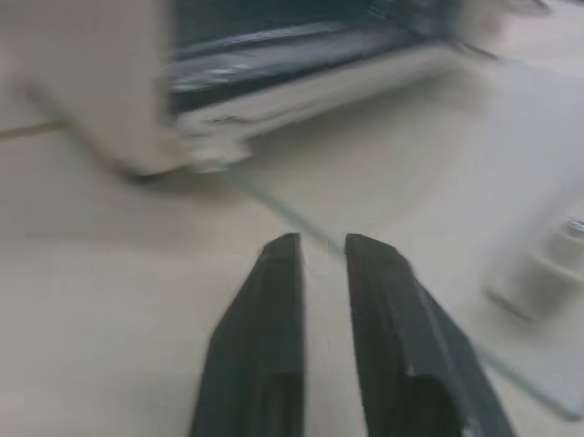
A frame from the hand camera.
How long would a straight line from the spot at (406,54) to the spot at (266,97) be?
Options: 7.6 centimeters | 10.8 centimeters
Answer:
10.8 centimeters
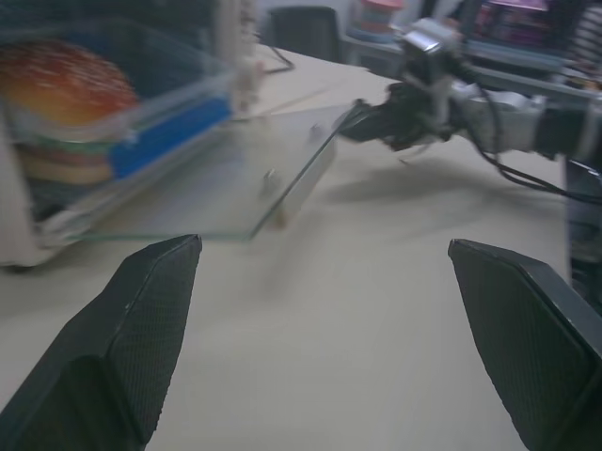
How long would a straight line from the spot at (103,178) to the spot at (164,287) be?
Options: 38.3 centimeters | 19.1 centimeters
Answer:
19.1 centimeters
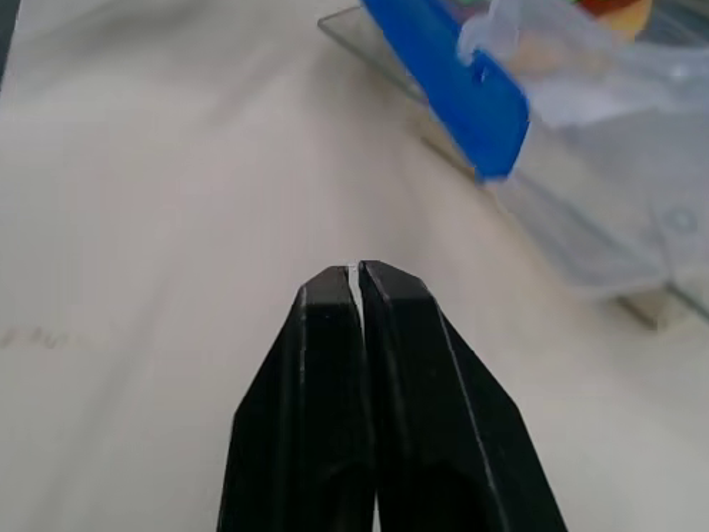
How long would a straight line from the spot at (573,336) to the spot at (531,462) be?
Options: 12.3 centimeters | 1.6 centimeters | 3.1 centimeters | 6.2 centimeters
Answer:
12.3 centimeters
